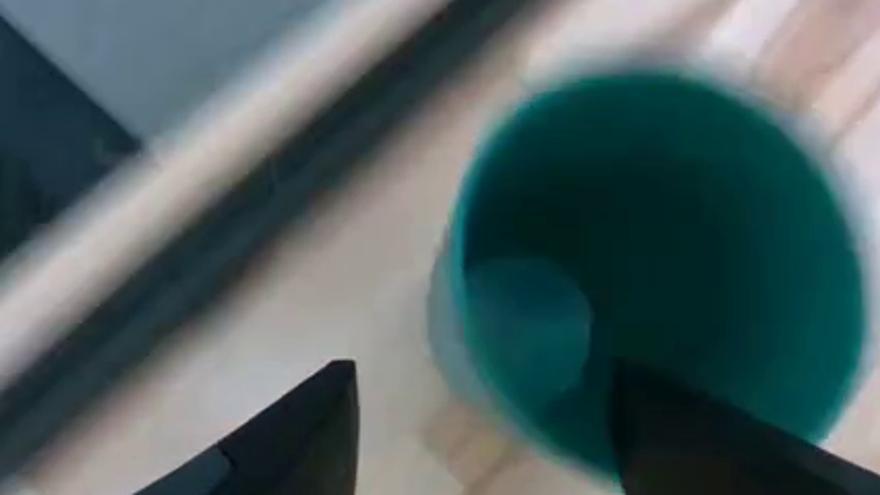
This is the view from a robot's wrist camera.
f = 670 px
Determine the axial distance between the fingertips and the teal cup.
7.4 cm
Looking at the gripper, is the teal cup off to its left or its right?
right
